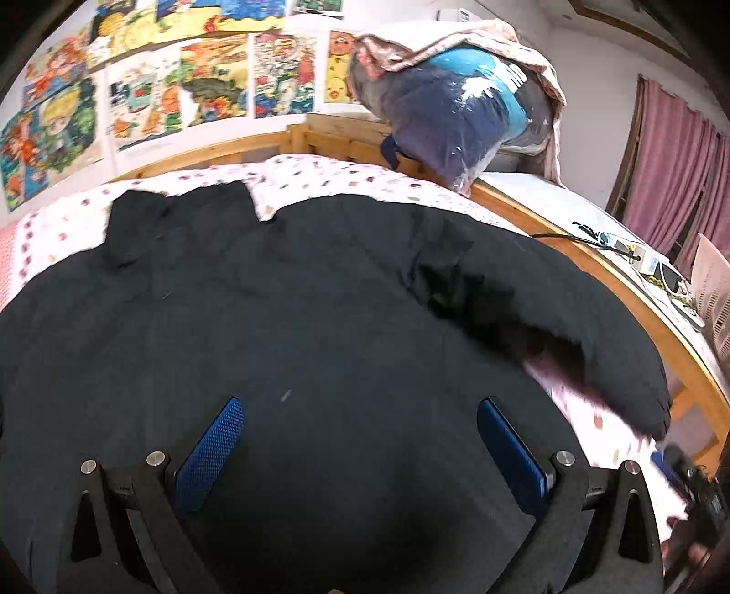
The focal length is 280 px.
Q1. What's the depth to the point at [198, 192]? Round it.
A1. 0.34 meters

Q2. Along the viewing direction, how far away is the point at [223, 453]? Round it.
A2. 0.09 meters

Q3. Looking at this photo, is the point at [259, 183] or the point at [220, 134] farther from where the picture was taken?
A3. the point at [220, 134]

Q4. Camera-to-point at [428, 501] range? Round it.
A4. 0.13 meters

